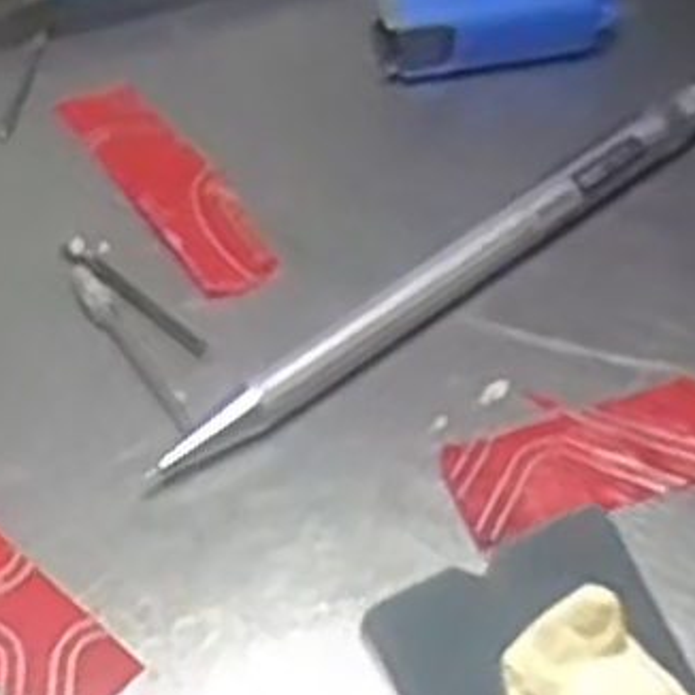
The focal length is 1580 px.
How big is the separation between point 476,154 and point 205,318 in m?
0.066

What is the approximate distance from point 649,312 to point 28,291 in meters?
0.107

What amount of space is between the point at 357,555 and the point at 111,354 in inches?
2.28

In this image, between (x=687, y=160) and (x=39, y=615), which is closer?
(x=39, y=615)

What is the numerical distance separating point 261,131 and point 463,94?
0.134 ft

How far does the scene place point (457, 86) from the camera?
31.3 cm

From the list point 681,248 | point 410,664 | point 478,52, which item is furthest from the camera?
point 478,52

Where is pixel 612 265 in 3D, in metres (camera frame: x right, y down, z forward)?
(0.046, -0.014, 0.279)

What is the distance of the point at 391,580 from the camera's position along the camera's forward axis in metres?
0.234

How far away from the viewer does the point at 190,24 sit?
33.1 centimetres

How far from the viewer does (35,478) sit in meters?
0.250

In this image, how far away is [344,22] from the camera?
1.091ft

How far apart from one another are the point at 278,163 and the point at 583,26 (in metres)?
0.068

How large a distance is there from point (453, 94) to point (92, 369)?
97 mm

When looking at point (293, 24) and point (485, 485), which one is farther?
point (293, 24)

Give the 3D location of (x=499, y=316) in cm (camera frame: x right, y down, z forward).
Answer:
(2.6, -0.5, 26.9)

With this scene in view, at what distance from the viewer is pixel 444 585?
151 millimetres

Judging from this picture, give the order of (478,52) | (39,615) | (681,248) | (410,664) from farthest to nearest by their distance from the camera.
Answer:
(478,52) > (681,248) > (39,615) > (410,664)

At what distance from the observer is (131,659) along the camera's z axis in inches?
8.92

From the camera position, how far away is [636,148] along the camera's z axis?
28.7 cm

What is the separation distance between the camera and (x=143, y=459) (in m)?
0.251

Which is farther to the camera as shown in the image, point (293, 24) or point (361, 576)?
point (293, 24)

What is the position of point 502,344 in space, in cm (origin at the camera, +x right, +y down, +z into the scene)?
(2.5, -0.1, 26.4)
